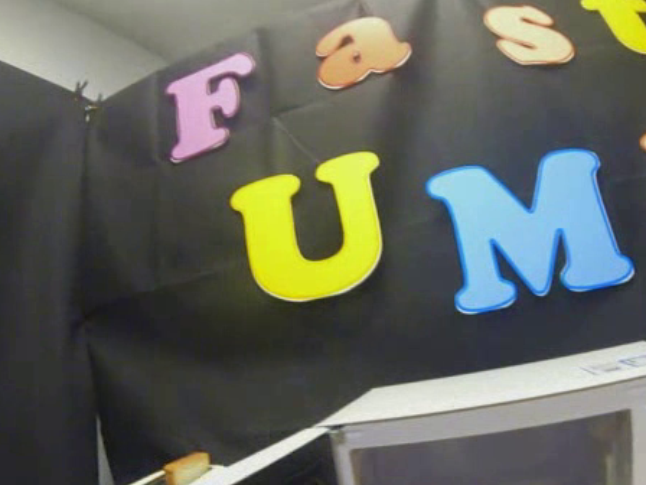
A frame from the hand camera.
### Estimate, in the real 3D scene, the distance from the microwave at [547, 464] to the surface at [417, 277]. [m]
0.437m.

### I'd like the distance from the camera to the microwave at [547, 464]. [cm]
51.5cm.

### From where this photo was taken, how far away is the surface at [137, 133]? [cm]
119.9cm.

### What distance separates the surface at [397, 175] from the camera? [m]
0.917m.

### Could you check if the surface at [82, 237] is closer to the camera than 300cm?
Yes.

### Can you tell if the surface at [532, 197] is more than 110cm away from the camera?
No.

